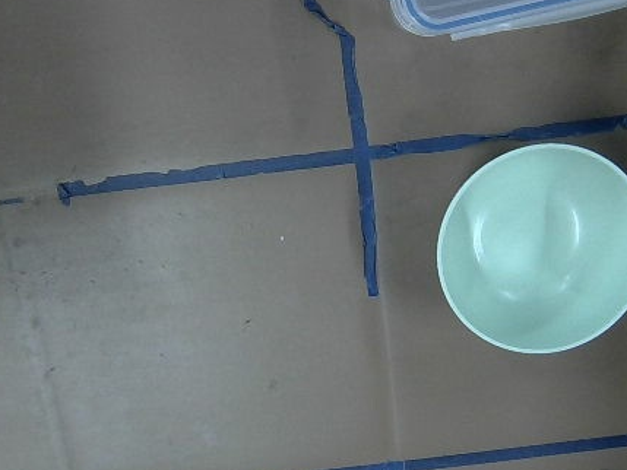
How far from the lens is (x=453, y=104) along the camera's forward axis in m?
0.453

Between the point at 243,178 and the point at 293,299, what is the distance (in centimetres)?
9.3

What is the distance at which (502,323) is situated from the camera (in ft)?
1.485

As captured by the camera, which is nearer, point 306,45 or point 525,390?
point 306,45

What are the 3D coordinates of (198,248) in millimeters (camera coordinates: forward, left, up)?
(475, 80, -10)

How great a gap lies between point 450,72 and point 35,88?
27.4 centimetres

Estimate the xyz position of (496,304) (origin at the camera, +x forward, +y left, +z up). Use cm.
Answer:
(46.3, -12.7, -4.8)

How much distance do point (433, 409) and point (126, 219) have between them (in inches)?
10.28

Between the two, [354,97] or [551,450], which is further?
[551,450]

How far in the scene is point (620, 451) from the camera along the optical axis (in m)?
0.505

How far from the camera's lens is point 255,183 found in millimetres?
465

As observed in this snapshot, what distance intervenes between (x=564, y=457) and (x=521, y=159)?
0.238 meters

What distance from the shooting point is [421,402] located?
0.498m

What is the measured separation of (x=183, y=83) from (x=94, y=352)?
0.202 meters

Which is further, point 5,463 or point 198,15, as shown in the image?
point 5,463

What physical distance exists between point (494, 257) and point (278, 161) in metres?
0.165

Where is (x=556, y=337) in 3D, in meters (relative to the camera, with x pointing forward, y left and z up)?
(0.445, -0.162, -0.069)

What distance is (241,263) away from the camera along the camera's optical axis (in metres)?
0.477

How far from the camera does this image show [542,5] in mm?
368

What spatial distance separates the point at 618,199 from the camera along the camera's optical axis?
1.398 ft

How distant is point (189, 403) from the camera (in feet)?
1.641
